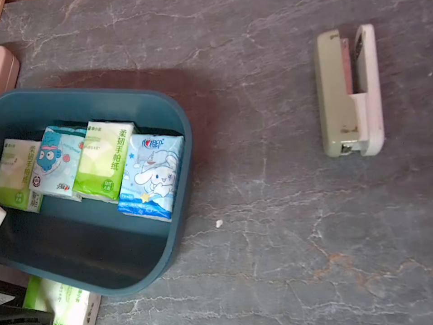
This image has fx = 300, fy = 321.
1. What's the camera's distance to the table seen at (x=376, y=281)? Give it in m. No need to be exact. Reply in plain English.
As far as I can tell, the table seen at (x=376, y=281) is 0.26 meters from the camera.
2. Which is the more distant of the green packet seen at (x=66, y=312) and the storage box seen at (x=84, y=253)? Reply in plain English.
Between the green packet seen at (x=66, y=312) and the storage box seen at (x=84, y=253), the object deeper in the scene is the storage box.
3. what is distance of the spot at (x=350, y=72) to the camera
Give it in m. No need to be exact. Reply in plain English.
The camera is separated from the spot at (x=350, y=72) by 0.29 meters.
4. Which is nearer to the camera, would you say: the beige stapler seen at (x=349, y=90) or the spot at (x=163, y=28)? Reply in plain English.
Of the two, the beige stapler seen at (x=349, y=90) and the spot at (x=163, y=28), the one nearest the camera is the beige stapler seen at (x=349, y=90).
